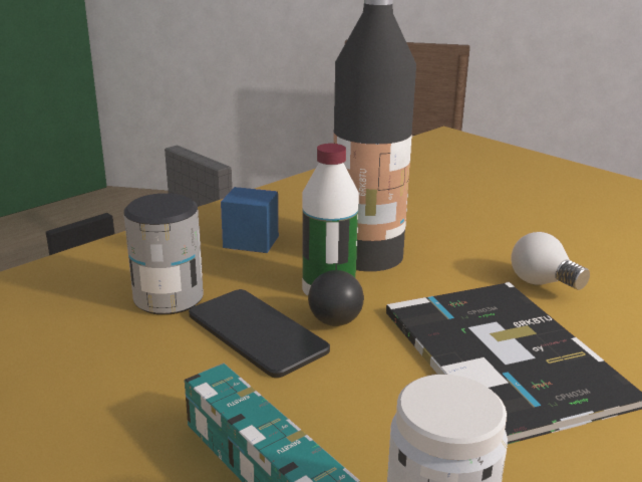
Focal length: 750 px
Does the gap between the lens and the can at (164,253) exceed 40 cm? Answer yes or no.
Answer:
yes
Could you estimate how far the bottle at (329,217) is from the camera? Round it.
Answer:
roughly 77 cm
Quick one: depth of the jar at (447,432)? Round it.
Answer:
roughly 40 cm
